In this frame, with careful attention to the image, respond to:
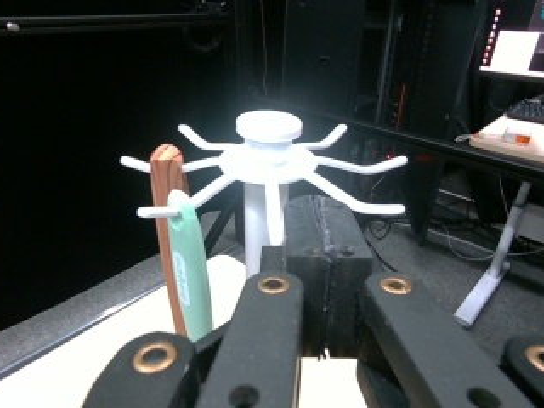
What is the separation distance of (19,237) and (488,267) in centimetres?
187.4

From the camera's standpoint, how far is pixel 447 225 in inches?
78.82

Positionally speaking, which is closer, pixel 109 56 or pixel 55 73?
pixel 55 73

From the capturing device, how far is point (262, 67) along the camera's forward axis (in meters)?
1.496

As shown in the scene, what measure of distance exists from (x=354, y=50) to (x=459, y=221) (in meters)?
1.201

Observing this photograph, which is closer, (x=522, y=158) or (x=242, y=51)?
(x=522, y=158)

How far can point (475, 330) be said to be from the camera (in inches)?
53.93

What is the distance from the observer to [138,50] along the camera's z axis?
1.200 metres

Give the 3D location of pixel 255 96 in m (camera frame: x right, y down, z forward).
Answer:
(-0.062, -0.428, 1.464)

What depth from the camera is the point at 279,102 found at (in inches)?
54.02

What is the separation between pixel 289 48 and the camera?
154.6 cm

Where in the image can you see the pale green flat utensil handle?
[187, 274]

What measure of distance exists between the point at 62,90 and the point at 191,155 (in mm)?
536

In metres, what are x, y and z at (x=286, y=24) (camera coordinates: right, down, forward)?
(0.059, -0.715, 1.464)

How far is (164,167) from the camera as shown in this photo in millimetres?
142

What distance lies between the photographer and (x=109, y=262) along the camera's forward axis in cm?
140.8

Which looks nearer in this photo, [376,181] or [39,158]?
[39,158]

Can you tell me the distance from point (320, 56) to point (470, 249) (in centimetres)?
118.7
